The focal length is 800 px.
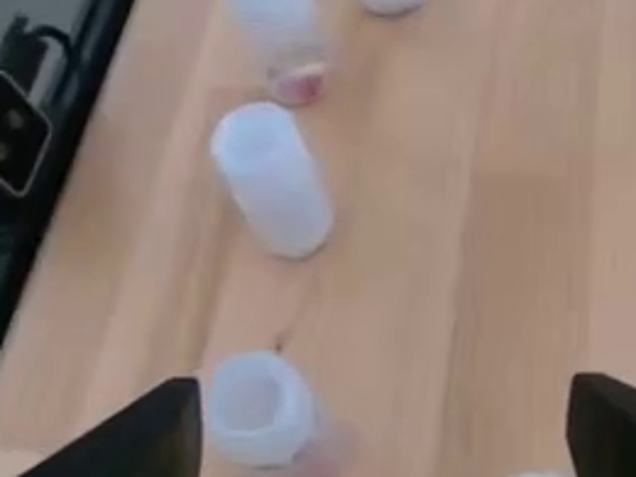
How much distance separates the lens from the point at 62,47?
1.366 ft

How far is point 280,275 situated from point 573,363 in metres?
0.118

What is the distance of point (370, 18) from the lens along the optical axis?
0.382 meters

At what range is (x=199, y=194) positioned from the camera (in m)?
0.353

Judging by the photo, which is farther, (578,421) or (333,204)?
(333,204)

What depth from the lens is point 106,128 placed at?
1.276 feet

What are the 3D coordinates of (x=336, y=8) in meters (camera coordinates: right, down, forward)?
(0.009, -0.111, 0.390)

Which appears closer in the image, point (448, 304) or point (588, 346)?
point (588, 346)

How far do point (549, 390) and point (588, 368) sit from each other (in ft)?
0.052

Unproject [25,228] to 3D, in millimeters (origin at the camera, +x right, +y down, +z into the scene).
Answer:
(-132, -4, 361)

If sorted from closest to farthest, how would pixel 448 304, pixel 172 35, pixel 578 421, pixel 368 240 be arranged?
pixel 578 421 → pixel 448 304 → pixel 368 240 → pixel 172 35

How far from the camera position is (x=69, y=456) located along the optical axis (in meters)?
0.079

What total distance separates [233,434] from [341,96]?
0.600 ft

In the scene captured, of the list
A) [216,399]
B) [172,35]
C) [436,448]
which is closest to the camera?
[216,399]

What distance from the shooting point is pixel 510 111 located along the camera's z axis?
1.099 feet

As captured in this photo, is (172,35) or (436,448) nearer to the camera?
(436,448)

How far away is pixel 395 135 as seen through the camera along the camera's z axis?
343 mm

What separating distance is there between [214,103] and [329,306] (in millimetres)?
125

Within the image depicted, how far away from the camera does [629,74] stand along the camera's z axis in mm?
330

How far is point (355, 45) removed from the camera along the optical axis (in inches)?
14.77

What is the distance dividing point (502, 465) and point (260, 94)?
20.2cm

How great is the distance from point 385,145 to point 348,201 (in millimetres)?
31

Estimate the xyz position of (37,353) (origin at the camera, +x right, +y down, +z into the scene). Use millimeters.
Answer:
(-117, 48, 332)
